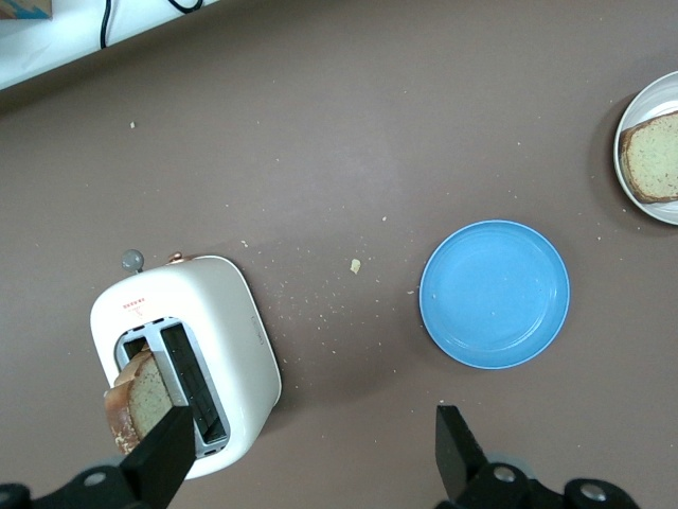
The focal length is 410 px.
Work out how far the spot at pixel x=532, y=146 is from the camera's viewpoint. That's 55 cm.
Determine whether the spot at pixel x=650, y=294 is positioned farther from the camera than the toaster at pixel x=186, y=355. yes
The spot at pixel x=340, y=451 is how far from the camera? Approximately 58 cm.
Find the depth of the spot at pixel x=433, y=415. Around 58 cm.
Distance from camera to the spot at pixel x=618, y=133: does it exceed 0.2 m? yes
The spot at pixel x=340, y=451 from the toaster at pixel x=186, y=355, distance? Best guess: 28 cm.
